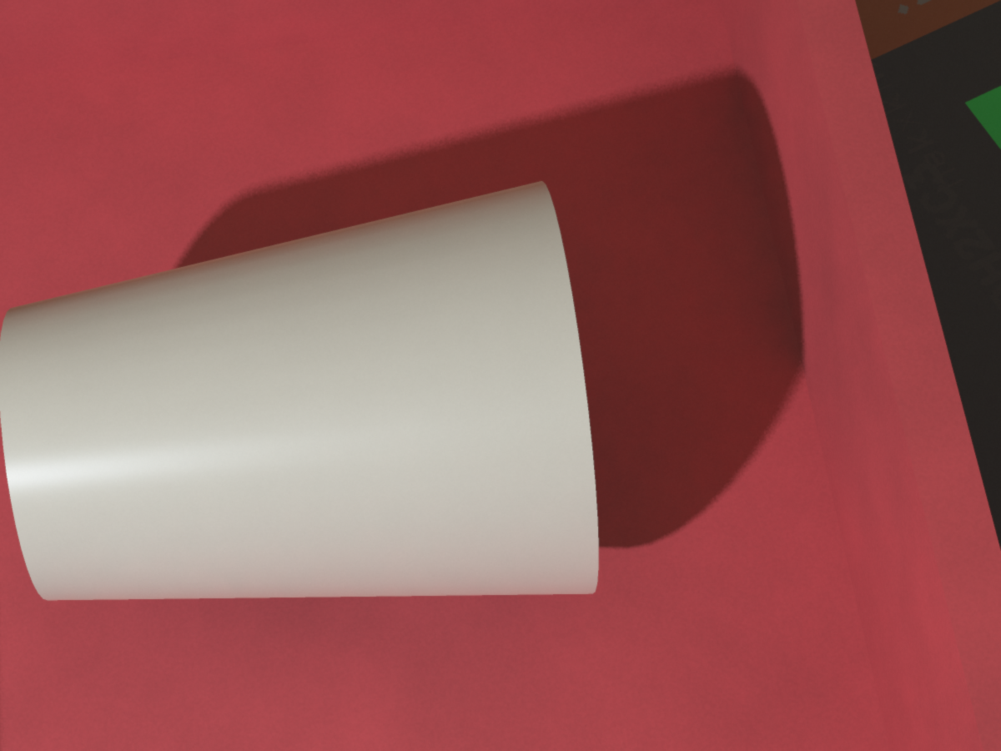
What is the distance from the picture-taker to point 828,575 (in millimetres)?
459

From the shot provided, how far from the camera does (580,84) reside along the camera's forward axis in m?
0.519

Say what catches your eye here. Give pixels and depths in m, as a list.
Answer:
- cup (313, 419): 0.393 m

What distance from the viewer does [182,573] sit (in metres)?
0.408

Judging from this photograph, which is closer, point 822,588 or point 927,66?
point 822,588

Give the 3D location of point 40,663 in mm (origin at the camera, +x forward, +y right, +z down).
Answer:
(451, -99, 62)

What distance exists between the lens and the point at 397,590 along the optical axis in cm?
41.8

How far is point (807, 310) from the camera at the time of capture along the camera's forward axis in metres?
0.470

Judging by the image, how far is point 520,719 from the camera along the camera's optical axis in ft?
1.457

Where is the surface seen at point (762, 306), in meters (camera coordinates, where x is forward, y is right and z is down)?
(0.490, 0.062, -0.016)

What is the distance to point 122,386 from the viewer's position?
15.62 inches

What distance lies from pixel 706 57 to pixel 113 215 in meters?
0.152

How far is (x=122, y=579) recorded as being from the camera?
1.342 ft

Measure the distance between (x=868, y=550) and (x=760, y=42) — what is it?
0.125 m

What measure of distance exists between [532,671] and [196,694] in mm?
72

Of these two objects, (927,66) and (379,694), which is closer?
(379,694)

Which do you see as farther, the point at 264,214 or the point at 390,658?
the point at 264,214

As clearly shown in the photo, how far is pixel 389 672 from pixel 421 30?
0.559 ft
